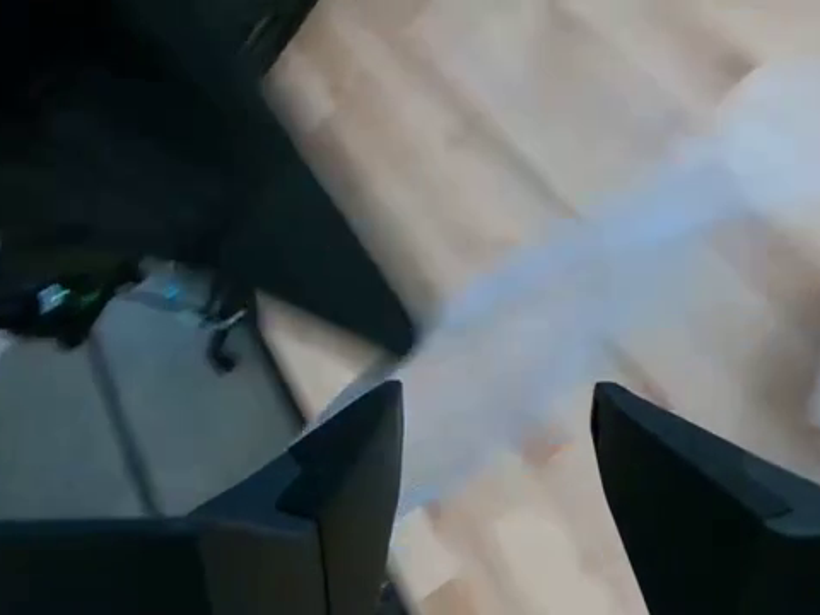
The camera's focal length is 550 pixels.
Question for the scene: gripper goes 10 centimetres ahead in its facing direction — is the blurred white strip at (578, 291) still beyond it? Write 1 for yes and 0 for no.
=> 1
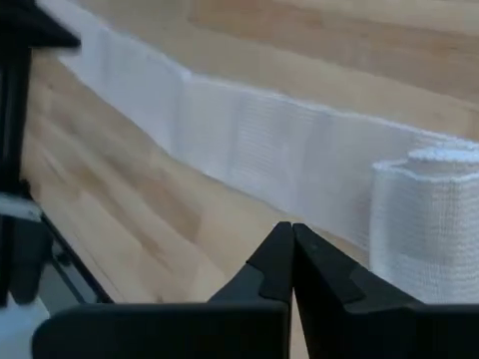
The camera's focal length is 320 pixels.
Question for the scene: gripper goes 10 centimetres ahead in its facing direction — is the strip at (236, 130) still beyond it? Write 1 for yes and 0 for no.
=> 1
